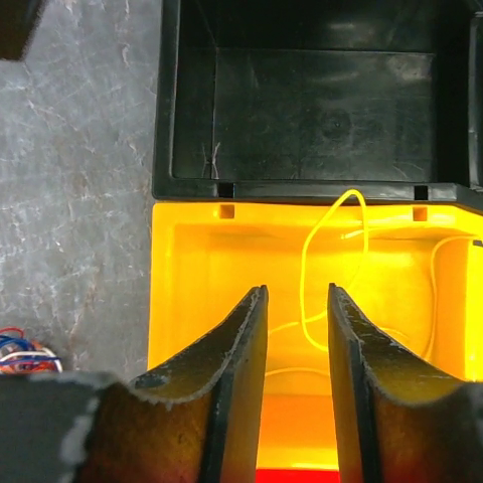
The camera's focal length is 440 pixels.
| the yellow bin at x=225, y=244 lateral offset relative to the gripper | Left: 45 mm. |
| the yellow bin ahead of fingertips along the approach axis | 93 mm. |
